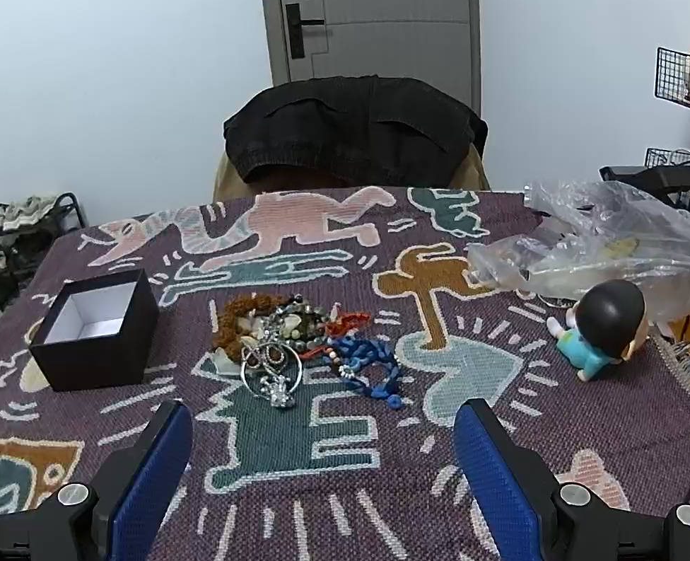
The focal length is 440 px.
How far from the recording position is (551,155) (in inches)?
49.94

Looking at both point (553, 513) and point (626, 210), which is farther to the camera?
point (626, 210)

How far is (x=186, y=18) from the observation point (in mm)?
1451

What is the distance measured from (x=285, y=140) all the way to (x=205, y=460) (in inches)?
23.86

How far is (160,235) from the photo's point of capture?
611 millimetres

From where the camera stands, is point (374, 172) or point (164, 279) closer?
point (164, 279)

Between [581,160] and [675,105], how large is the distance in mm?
430

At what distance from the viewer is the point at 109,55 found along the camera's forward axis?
1469 mm

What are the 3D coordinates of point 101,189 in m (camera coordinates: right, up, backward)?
(-1.128, 0.432, -1.775)

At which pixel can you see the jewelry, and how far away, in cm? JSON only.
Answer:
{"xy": [297, 339], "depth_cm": 37.8}

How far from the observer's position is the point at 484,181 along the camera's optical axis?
79.9 cm

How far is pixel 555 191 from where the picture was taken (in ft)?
1.565

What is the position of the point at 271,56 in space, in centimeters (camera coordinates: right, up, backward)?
(-28.7, 90.4, -157.8)

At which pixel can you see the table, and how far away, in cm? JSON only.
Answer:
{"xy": [561, 443], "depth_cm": 27.7}

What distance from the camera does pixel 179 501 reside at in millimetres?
261

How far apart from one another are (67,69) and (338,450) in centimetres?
197.1

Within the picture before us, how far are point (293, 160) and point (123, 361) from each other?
509mm

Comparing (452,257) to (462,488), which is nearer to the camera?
(462,488)

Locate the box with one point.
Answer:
[96,334]

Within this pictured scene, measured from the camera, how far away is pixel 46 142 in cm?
160.5
